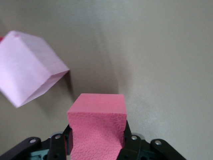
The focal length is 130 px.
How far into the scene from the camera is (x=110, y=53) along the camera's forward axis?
0.631 feet

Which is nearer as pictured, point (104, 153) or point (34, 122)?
point (104, 153)

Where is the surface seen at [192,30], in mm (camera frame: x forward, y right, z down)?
(180, 120, -72)

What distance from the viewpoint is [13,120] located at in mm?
221

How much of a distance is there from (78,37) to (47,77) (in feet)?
0.27

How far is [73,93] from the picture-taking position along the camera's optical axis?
0.677 feet

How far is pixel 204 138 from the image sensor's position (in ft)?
0.68

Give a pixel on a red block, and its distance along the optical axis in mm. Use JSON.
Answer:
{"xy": [98, 128], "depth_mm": 125}

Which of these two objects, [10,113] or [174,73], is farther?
[10,113]

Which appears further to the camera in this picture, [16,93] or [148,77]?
[148,77]

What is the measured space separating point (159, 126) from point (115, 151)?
4.30 inches

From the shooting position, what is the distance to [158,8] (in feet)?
0.58

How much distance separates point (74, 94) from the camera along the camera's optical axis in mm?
206

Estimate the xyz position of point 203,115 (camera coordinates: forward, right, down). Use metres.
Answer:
(0.201, 0.151, 0.054)

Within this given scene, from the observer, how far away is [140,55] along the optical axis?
190 mm

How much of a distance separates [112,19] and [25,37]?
11.5cm

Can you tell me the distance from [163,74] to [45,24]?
192 mm

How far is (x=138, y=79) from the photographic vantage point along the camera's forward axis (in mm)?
197
